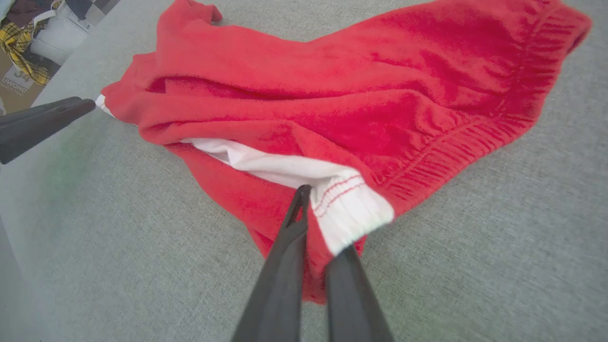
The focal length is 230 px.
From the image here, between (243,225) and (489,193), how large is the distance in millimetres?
137

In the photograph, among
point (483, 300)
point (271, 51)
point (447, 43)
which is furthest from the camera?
point (271, 51)

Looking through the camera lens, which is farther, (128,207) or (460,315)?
(128,207)

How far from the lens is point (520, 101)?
11.4cm

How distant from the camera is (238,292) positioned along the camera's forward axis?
0.446ft

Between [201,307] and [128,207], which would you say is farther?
[128,207]

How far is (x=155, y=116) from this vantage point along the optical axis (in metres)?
0.16

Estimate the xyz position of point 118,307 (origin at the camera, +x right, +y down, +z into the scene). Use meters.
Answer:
(-0.133, 0.099, 0.163)

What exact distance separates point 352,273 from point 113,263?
7.85 inches

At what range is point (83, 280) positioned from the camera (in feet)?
0.60

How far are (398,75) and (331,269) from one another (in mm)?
109

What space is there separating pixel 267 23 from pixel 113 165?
0.630ft

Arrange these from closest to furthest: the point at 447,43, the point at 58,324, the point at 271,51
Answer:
the point at 447,43, the point at 271,51, the point at 58,324

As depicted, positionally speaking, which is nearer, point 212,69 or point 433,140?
point 433,140

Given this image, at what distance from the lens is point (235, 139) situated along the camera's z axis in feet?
0.45

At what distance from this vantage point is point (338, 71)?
0.14m

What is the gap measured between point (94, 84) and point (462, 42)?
1.232 ft

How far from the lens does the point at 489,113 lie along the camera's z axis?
0.392 ft

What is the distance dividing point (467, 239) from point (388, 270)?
40 millimetres

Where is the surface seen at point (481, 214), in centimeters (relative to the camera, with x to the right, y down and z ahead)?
(8.7, 2.2, 11.3)

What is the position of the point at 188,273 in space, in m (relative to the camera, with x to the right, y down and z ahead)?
(-0.074, 0.067, 0.150)

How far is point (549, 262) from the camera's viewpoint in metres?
0.10

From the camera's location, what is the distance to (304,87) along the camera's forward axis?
0.14 meters
